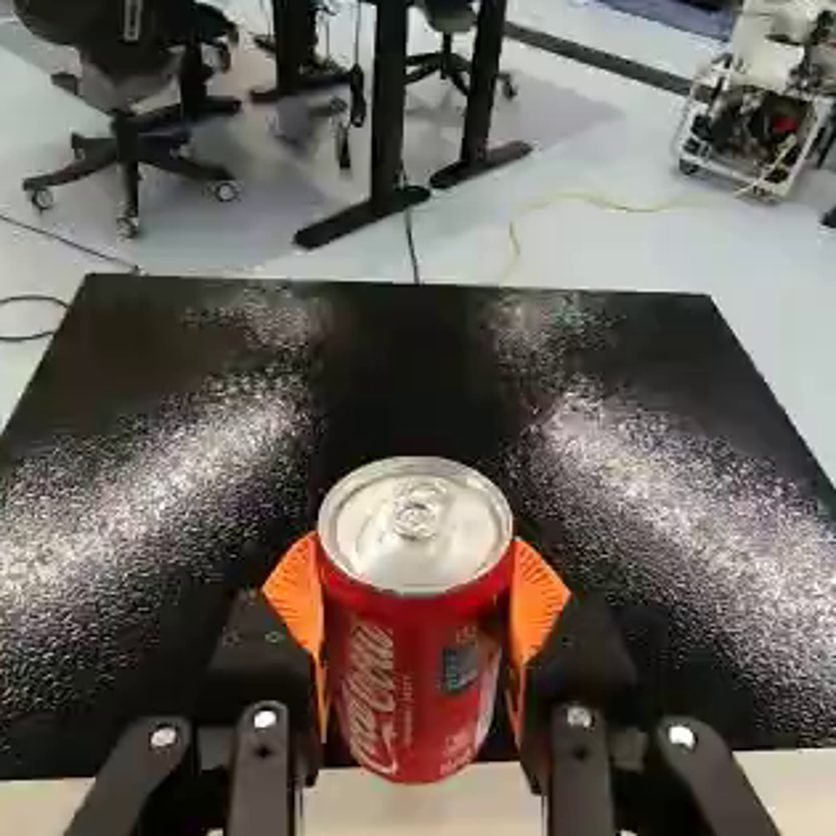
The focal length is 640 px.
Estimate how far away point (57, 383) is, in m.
0.38
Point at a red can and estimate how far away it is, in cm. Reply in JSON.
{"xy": [412, 529], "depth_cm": 17.3}
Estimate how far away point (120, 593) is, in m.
0.29
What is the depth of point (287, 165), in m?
2.40
